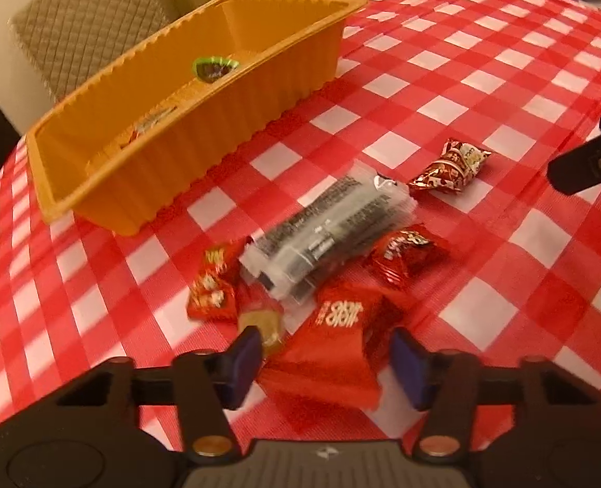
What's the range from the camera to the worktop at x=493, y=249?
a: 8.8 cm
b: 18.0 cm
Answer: b
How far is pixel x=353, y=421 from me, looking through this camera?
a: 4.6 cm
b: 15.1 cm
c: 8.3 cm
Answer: b
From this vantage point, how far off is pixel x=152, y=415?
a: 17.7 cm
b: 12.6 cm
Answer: a
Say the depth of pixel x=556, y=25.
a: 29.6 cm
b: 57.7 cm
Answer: a
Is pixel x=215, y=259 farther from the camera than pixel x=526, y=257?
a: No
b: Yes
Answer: b
